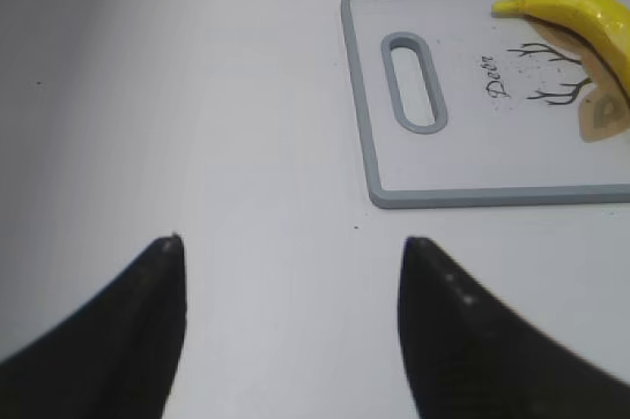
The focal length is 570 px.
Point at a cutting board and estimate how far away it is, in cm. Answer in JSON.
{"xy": [482, 110], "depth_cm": 43.7}
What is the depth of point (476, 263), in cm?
36.5
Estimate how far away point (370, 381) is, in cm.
32.0
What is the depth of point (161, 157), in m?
0.421
